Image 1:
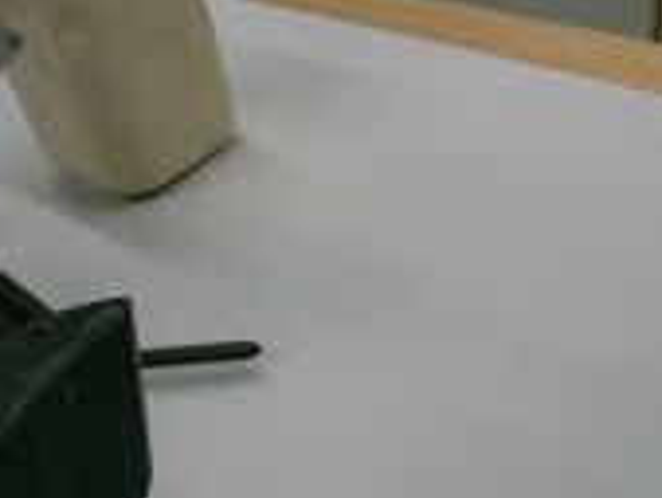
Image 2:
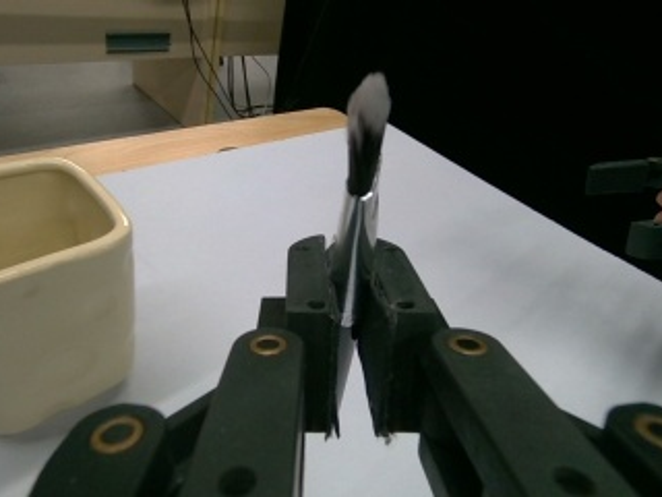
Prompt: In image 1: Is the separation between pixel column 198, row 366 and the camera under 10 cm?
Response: no

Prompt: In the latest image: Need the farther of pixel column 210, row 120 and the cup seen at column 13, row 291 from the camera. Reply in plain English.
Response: Pixel column 210, row 120 is more distant.

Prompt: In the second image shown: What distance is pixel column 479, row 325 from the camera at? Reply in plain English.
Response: 36.8 cm or so.

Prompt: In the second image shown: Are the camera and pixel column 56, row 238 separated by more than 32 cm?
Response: no

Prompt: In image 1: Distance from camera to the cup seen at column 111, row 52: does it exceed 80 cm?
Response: no

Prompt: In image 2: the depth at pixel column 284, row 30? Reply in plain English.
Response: The camera is 141.2 cm from pixel column 284, row 30.

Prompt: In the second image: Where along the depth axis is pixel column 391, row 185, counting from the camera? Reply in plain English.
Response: About 52.0 cm.

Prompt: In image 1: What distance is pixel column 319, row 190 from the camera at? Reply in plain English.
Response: 40.9 cm or so.

